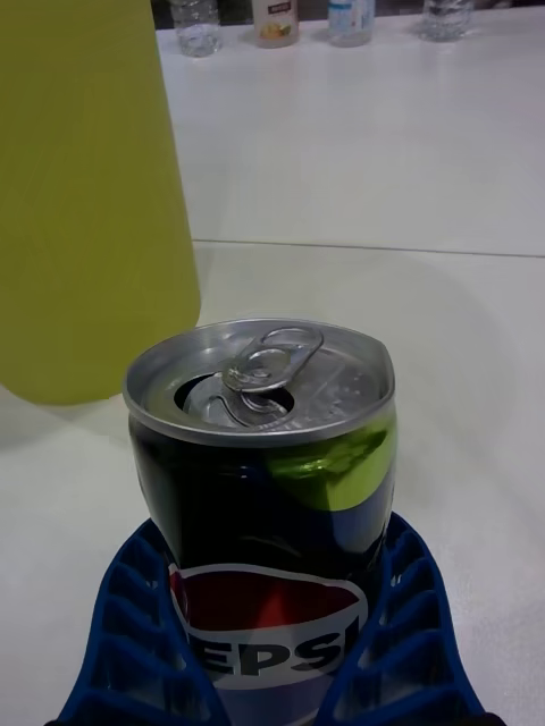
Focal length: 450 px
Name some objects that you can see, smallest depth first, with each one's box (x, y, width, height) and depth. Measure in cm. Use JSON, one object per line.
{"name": "yellow-green container", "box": [0, 0, 200, 404], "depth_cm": 22.1}
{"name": "white bottle", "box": [328, 0, 47, 48], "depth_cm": 61.3}
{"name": "white bottle", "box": [252, 0, 47, 48], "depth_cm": 64.9}
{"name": "clear plastic bottle", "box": [170, 0, 51, 57], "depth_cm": 64.9}

